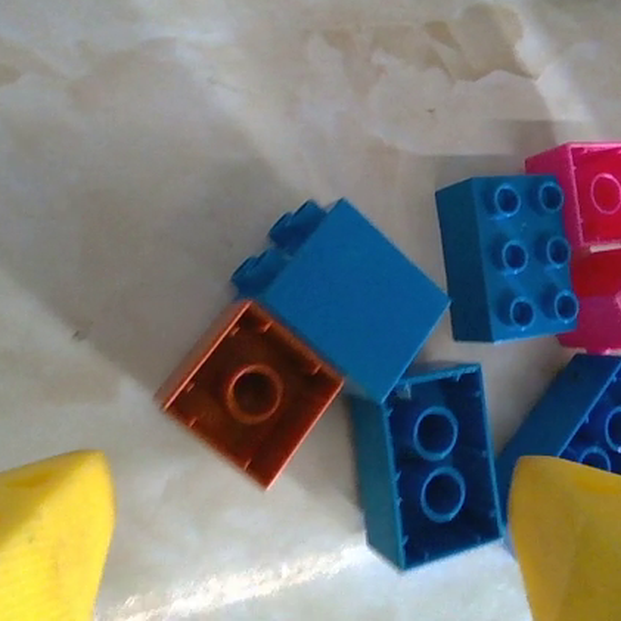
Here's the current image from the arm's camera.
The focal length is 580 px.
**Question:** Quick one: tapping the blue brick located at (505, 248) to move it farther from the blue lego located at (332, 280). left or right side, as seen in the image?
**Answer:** left

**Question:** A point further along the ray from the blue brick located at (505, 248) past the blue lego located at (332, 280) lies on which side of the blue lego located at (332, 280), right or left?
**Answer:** left

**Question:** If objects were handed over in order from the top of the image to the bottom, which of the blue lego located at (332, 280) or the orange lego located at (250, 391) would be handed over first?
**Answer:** the blue lego

